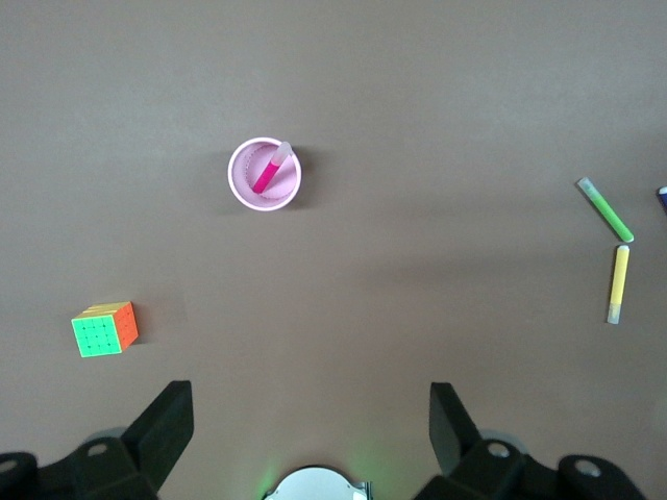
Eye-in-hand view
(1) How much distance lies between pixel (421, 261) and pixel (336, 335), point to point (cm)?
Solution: approx. 18.1 centimeters
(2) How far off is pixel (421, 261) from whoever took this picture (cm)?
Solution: approx. 63.4 centimeters
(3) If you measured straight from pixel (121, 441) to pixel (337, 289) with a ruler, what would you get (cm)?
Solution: approx. 52.8 centimeters
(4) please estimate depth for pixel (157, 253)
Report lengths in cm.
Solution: approx. 61.3 centimeters
